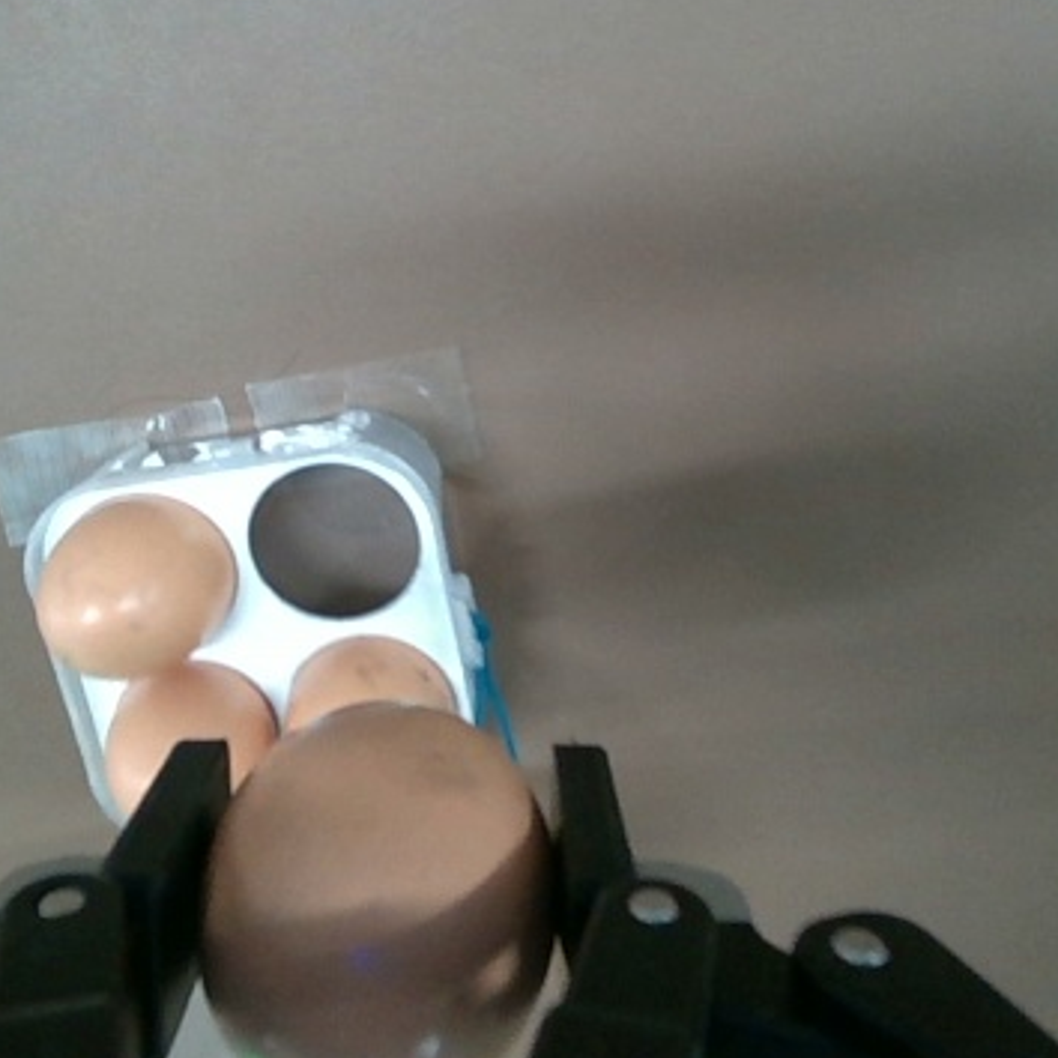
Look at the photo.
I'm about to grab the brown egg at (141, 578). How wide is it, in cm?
My estimate is 4.4 cm.
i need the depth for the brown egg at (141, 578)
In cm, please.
26.3 cm from the camera.
